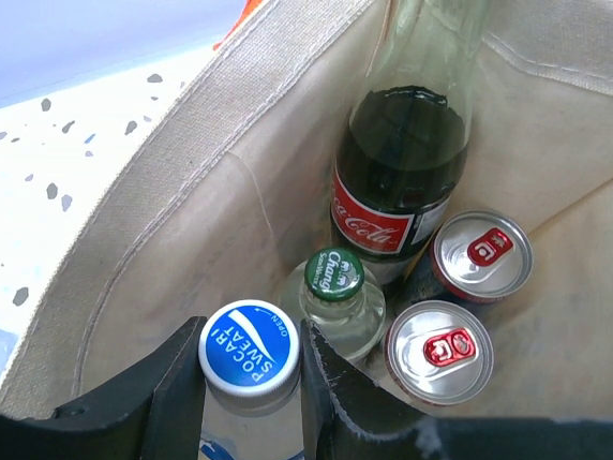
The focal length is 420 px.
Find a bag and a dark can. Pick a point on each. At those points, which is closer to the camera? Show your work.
Bag: at (217, 208), depth ≈ 15.4 cm
Dark can: at (478, 260), depth ≈ 22.1 cm
Compare the depths: 15.4 < 22.1
Closer to the camera: bag
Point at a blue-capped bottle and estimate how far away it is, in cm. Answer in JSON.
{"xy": [252, 436], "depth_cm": 14.2}
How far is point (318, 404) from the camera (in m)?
0.082
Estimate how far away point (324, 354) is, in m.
0.109
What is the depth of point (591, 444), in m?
0.032
